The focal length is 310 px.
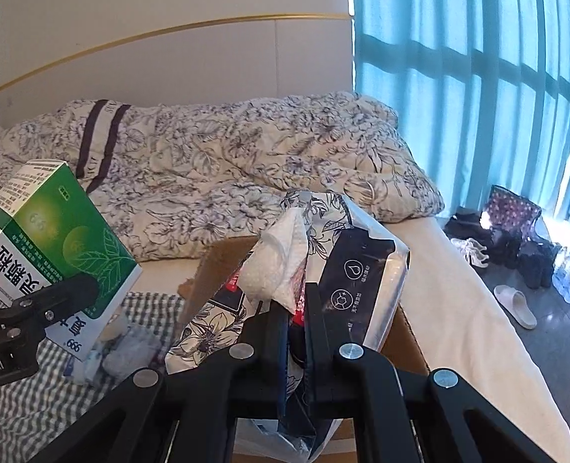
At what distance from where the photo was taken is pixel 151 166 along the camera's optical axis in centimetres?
88.4

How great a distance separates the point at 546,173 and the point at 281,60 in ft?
5.880

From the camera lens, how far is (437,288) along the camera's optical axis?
0.500m

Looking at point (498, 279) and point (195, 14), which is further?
point (498, 279)

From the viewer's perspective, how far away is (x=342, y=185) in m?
0.639

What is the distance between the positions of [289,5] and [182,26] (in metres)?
0.468

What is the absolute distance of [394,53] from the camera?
46.47 inches

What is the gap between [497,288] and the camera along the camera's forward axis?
119.8 centimetres

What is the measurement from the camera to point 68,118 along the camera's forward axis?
2.786 feet

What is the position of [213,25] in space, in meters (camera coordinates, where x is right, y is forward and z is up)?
(-0.311, 1.064, 0.860)

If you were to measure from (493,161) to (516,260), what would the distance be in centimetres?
59.8

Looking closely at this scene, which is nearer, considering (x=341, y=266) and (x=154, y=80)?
(x=341, y=266)

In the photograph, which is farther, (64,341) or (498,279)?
(498,279)

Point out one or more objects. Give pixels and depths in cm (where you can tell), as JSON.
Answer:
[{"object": "open cardboard box", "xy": [219, 270], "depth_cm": 44.1}, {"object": "floral duvet", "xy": [219, 170], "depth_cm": 85.4}, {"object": "floral tissue pack", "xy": [339, 275], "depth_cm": 13.3}, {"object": "floor", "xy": [560, 362]}]

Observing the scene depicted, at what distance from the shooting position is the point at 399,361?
0.922ft

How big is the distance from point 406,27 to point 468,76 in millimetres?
410

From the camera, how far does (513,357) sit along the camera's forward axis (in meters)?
0.346

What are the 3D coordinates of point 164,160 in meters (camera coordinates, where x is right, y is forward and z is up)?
(-0.370, 0.876, 0.213)
